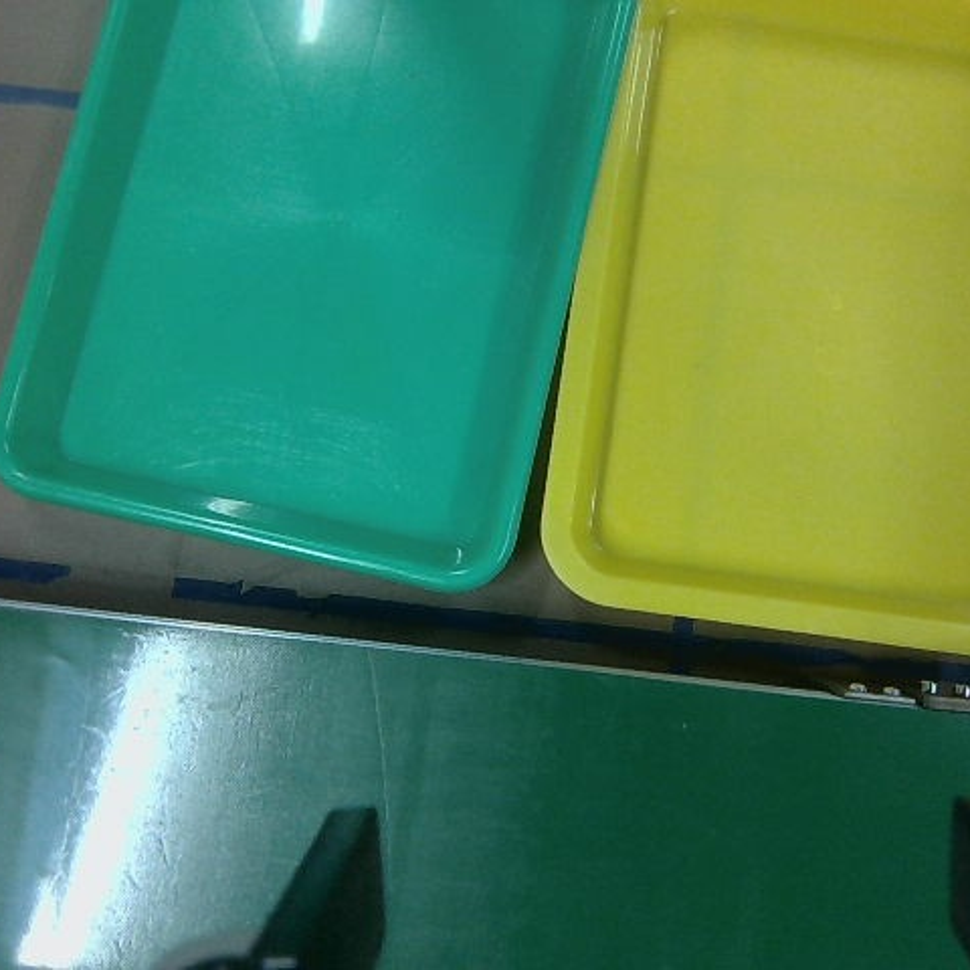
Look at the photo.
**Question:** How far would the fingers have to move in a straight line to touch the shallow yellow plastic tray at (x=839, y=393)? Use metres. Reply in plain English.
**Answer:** Distance is 0.343 meters.

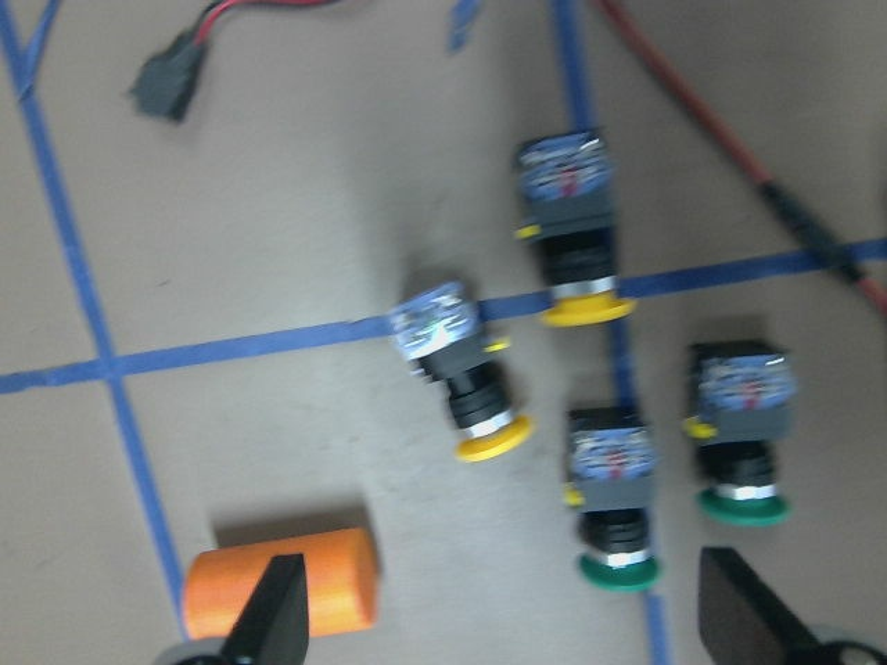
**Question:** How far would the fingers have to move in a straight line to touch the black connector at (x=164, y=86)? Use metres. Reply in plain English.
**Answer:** Distance is 0.233 meters.

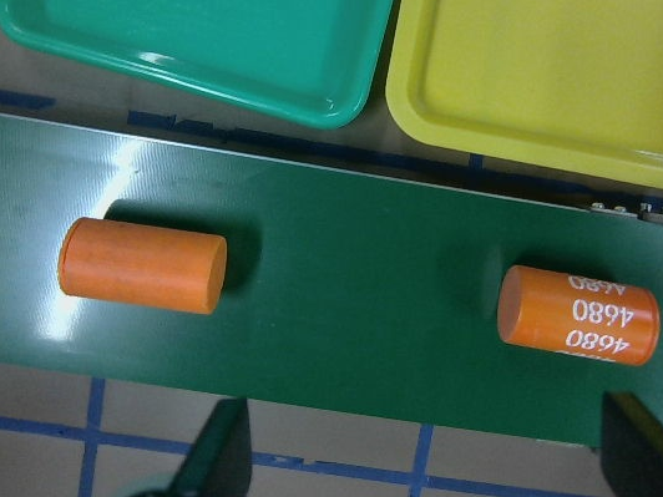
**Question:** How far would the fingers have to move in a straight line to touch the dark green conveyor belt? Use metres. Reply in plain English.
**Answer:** Distance is 0.197 meters.

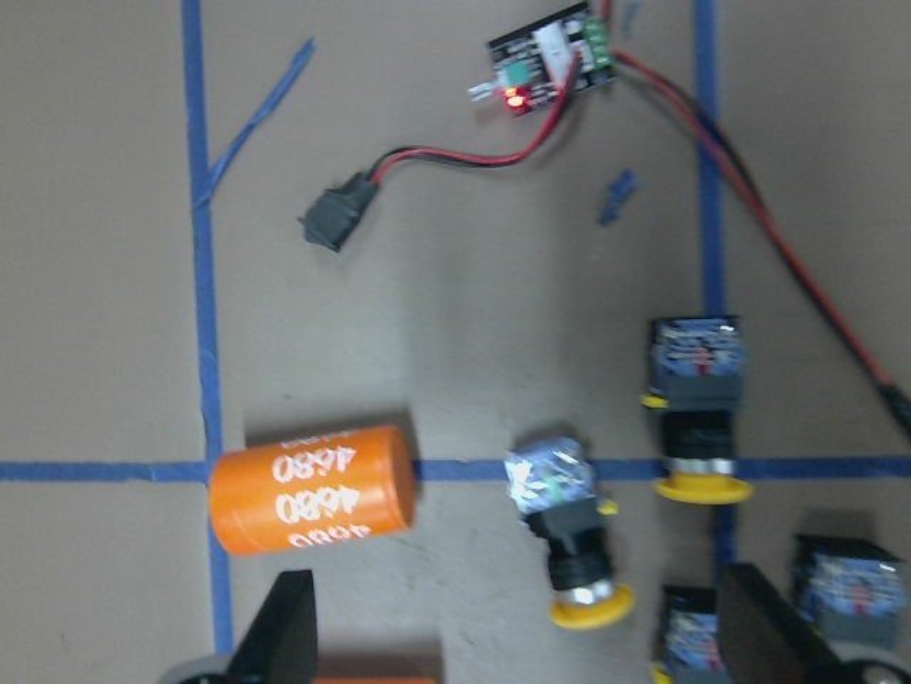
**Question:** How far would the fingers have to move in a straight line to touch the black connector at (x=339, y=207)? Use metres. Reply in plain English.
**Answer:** Distance is 0.195 meters.

